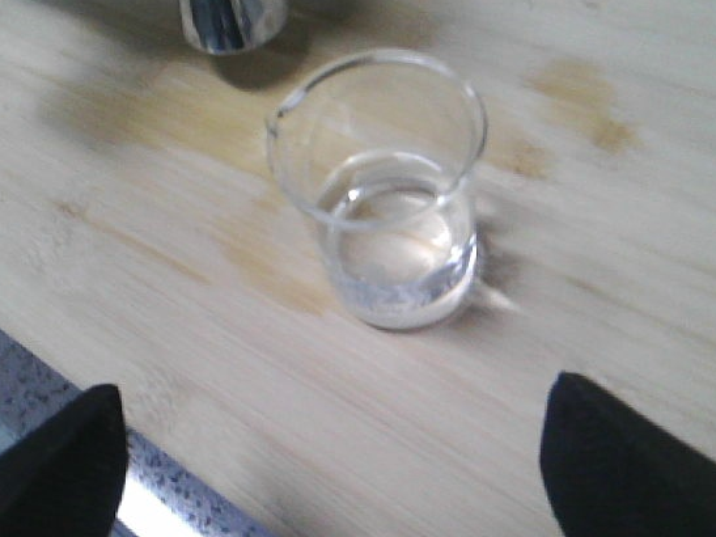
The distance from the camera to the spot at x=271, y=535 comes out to 16.6 cm.
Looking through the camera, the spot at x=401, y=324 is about 18.4 cm away.
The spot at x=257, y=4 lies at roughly 21.8 cm from the camera.
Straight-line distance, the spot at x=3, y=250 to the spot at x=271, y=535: 13.8 cm.
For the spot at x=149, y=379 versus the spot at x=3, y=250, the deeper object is the spot at x=3, y=250.
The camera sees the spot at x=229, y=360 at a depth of 18.7 cm.
